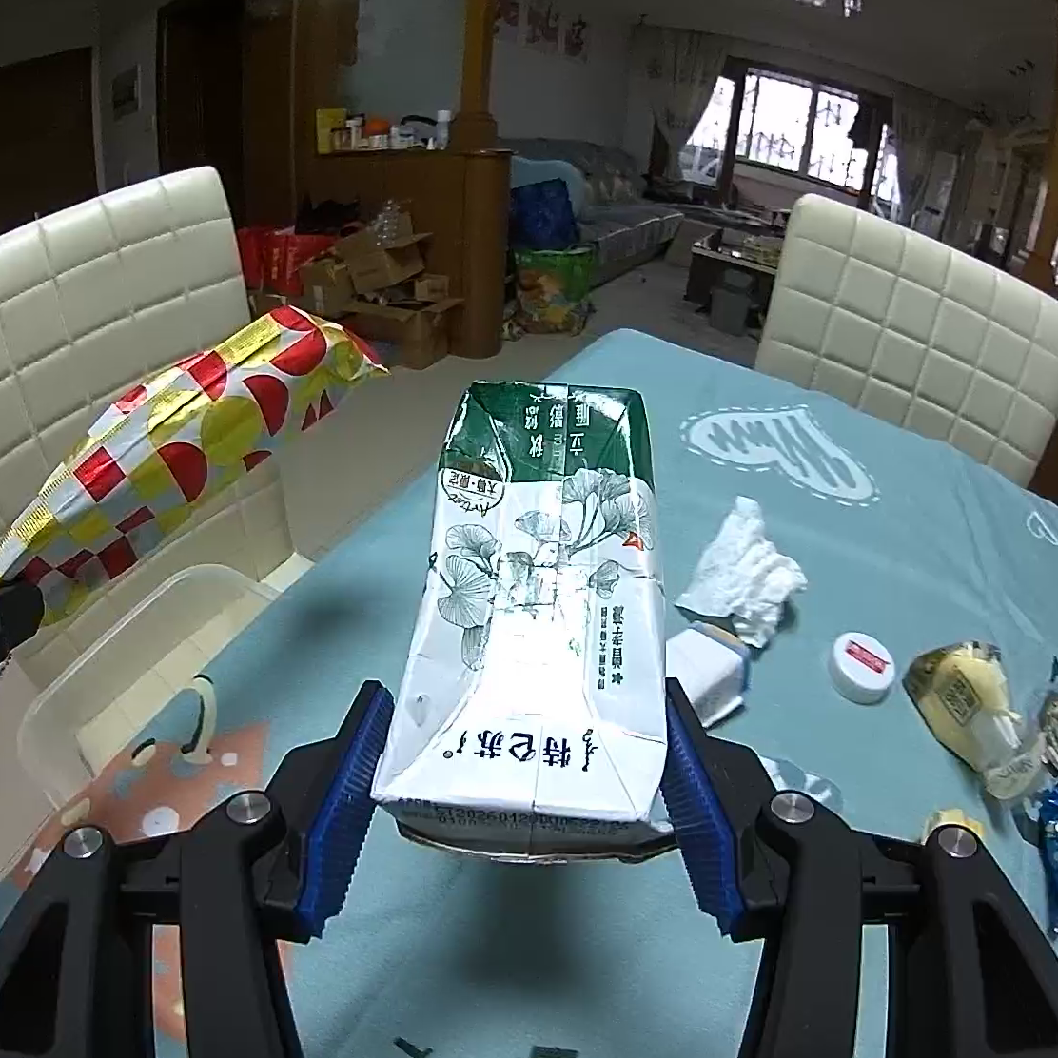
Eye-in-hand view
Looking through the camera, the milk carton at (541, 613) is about 11.6 centimeters away.
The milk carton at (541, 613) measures 4.8 centimeters across.
